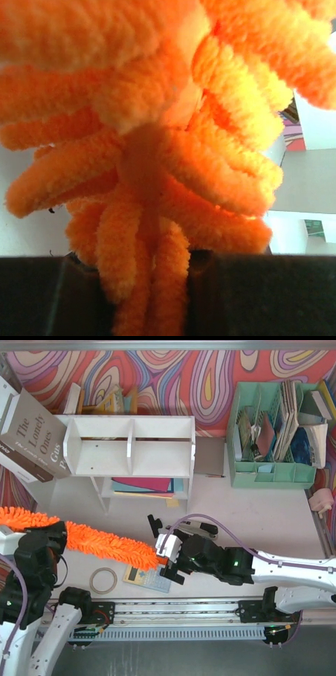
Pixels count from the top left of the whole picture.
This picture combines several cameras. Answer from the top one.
Prompt: Range to the duster seen at x=153, y=142?
Response: about 7.4 centimeters

Prompt: Range to pixel x=122, y=13?
Response: about 5.5 centimeters

Prompt: Range to pixel x=230, y=75?
Response: about 7.0 centimeters

Prompt: Range to pixel x=76, y=159?
Response: about 7.4 centimeters

Prompt: Range to pixel x=28, y=135?
Response: about 7.9 centimeters

Prompt: Range to pixel x=60, y=210?
Response: about 40.8 centimeters

